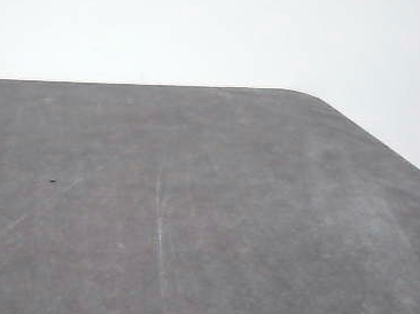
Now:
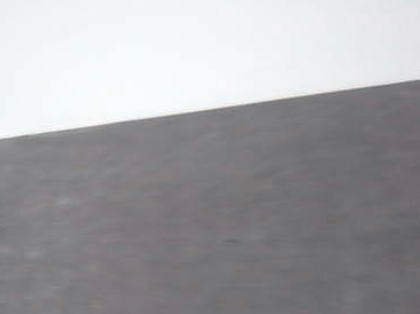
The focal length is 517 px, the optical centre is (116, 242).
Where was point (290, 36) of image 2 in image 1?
[127, 22]
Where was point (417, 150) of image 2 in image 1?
[227, 133]
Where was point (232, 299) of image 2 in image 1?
[46, 226]
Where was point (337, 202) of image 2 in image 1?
[157, 161]
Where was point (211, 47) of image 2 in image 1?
[52, 17]
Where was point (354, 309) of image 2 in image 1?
[161, 239]
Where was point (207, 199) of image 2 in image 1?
[33, 147]
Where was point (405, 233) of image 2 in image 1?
[212, 187]
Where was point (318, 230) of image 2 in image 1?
[137, 179]
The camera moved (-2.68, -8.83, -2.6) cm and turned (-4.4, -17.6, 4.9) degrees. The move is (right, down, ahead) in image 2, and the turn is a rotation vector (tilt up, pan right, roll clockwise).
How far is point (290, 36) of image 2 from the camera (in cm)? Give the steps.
Same point in image 1: (127, 22)
Lens distortion: small
With the camera's turn undone = (127, 22) rotated by (4.4, 17.6, -4.9) degrees = (273, -47)
Disparity in y = -47 - 36 = -83 px
Pixels from centre = -47 - 242 = -289 px
Depth = (focal length * move down - pixels from centre * move ahead) / disparity = (517 * (-8.83) - (-289) * (-2.6)) / (-83) = (-4565.11 - 751.4) / (-83) = -5316.51 / (-83) = 64.1 cm
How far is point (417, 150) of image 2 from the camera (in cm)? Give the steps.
Same point in image 1: (227, 133)
Lens distortion: small
With the camera's turn undone = (227, 133) rotated by (4.4, 17.6, -4.9) degrees = (402, 56)
Disparity in y = 56 - 150 = -94 px
Pixels from centre = 56 - 242 = -186 px
Depth = (focal length * move down - pixels from centre * move ahead) / disparity = (517 * (-8.83) - (-186) * (-2.6)) / (-94) = (-4565.11 - 483.6) / (-94) = -5048.71 / (-94) = 53.7 cm
